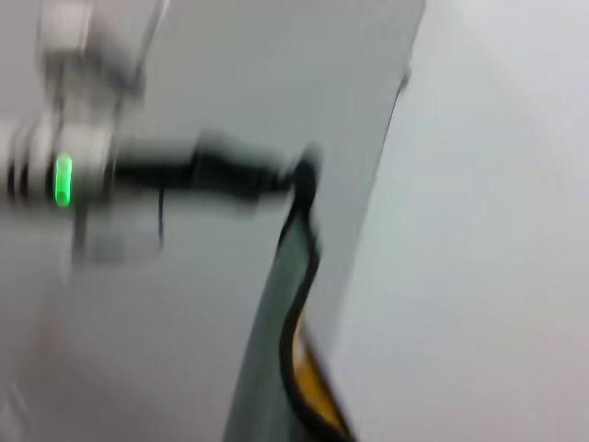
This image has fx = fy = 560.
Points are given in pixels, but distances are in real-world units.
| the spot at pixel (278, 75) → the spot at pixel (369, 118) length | 17.0cm |
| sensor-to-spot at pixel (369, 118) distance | 89.9cm |
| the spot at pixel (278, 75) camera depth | 82.3cm |
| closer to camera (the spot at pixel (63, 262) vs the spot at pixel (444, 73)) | The spot at pixel (63, 262) |
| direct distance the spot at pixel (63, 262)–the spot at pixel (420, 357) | 45.5cm |
